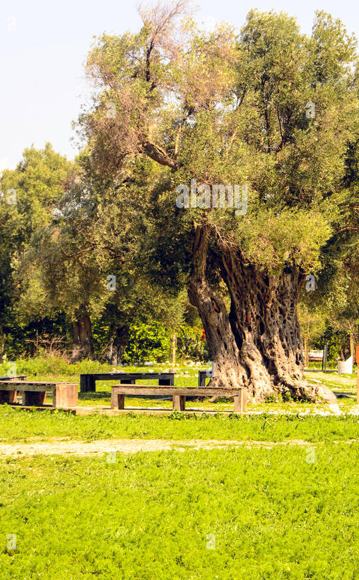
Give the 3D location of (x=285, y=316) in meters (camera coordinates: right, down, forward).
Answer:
(3.32, 0.84, 22.78)

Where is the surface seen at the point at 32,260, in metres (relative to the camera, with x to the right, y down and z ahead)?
(-5.45, -1.11, 27.06)

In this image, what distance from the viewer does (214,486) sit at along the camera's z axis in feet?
32.2

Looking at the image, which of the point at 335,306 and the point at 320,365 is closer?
the point at 335,306

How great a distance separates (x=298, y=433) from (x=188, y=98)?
32.9 ft

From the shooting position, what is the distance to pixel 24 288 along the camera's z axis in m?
41.3

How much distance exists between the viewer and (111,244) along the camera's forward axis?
2203 centimetres

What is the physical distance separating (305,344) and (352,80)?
22589 mm

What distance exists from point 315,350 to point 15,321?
19258 mm

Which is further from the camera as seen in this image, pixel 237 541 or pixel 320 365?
pixel 320 365

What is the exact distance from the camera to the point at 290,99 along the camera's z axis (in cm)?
2092

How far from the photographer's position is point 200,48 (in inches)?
824

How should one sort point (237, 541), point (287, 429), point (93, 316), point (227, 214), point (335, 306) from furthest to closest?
point (93, 316) > point (335, 306) > point (227, 214) > point (287, 429) > point (237, 541)

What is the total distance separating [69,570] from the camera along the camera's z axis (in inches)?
298

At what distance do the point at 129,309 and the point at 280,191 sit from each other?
56.8 feet

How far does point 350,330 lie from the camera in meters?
42.7

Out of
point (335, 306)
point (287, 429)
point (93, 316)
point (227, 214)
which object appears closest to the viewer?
point (287, 429)

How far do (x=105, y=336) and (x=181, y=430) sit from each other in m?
26.0

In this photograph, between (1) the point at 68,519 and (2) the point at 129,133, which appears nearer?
(1) the point at 68,519

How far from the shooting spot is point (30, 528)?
8451 mm

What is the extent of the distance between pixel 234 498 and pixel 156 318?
81.9 feet

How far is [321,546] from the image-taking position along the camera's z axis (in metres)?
7.81

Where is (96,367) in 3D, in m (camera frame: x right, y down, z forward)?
(-3.49, 3.23, 31.08)
